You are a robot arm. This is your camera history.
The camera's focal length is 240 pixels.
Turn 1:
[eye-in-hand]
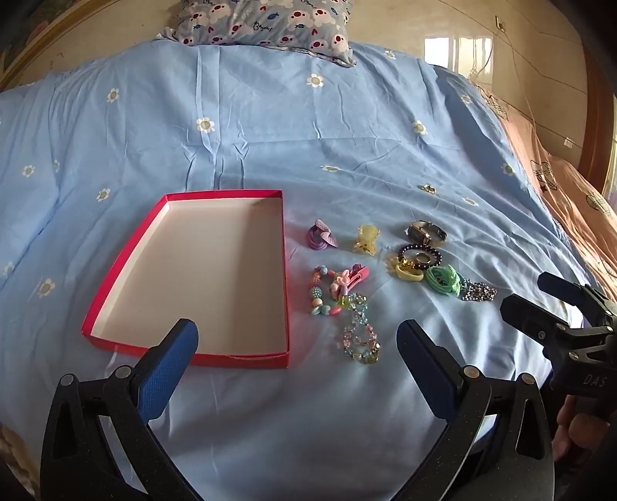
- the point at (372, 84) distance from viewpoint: 54.8 cm.
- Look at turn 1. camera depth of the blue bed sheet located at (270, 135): 54.6 cm.
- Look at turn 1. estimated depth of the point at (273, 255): 29.7 cm.
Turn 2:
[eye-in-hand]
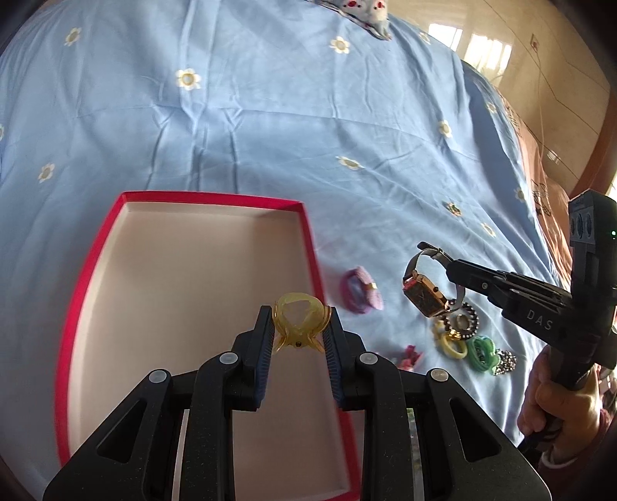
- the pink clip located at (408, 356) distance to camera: 18.7 cm.
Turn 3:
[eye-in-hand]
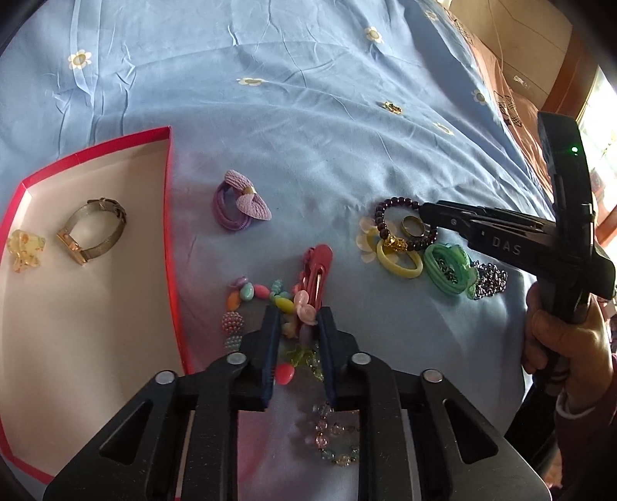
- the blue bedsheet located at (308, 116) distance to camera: 23.8 cm.
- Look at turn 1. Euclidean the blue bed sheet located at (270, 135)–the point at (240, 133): 7.4 cm.
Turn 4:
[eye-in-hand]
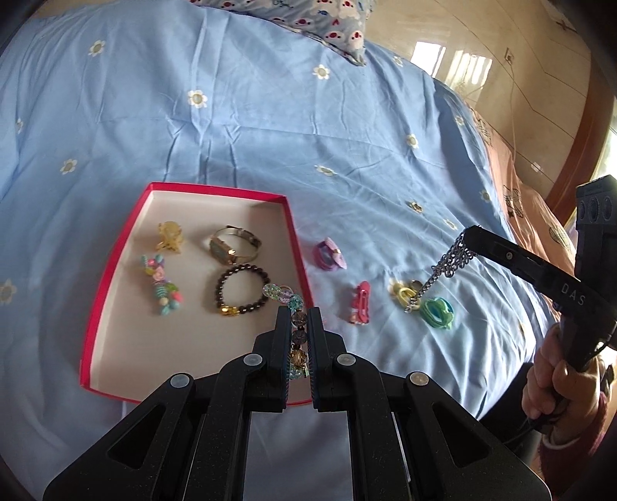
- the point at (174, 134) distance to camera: 40.7 cm.
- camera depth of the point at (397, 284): 31.7 cm.
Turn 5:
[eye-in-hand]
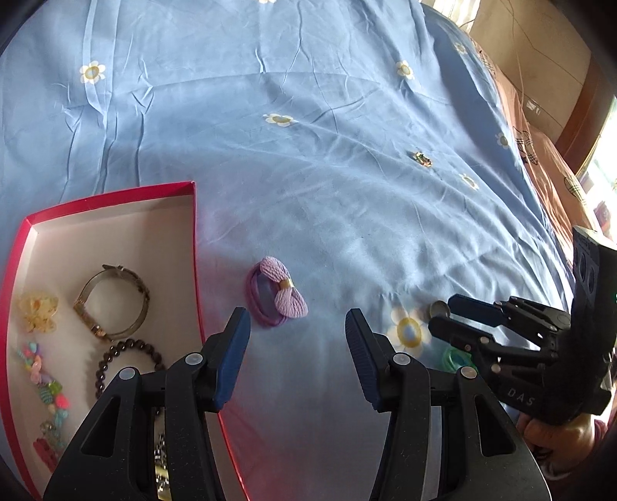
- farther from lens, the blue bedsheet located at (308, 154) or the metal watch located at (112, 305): The blue bedsheet.
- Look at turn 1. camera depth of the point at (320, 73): 53.0 cm.
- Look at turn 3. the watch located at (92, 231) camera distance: 14.0 cm.
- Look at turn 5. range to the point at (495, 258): 22.7 cm.
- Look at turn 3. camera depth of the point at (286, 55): 31.9 cm.
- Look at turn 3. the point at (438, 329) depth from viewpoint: 13.1 cm.
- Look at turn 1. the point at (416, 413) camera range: 13.5 cm.
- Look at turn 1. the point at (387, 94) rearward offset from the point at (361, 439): 42.6 cm.
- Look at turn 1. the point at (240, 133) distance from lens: 52.9 cm.
